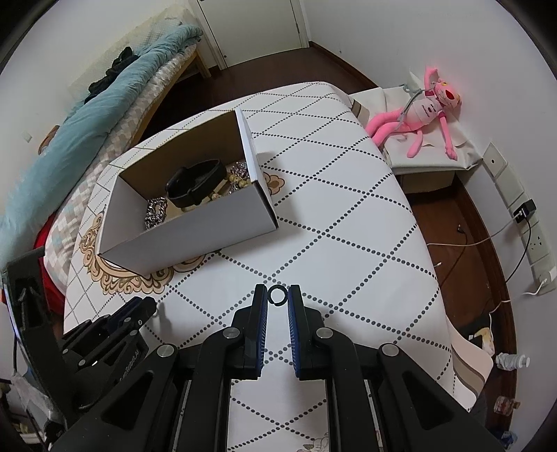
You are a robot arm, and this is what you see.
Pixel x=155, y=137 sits 14.2 inches from the camera.
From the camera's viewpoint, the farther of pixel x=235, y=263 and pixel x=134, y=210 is pixel x=134, y=210.
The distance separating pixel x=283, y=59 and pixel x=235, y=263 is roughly 78.4 inches.
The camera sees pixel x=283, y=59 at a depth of 55.6 inches.
